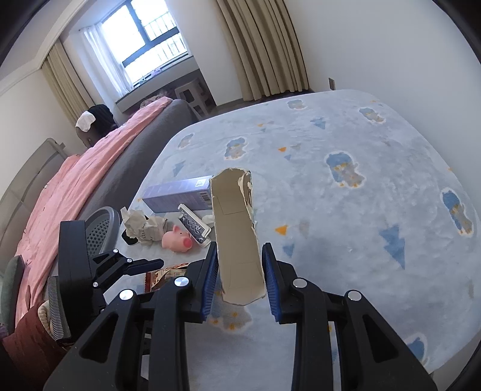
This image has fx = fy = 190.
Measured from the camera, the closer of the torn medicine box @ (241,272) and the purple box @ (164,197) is the torn medicine box.
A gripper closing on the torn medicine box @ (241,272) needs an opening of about 24 millimetres.
